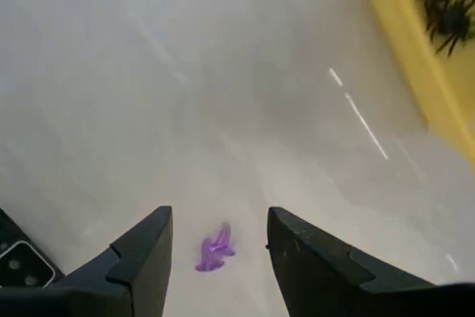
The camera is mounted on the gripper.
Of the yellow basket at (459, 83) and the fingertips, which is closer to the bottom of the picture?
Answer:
the fingertips
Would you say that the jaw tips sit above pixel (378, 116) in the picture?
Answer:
no
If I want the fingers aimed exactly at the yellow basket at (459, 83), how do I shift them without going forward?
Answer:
right by 14.8 centimeters, up by 4.0 centimeters
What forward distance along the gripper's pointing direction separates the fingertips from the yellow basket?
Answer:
9.9 centimeters
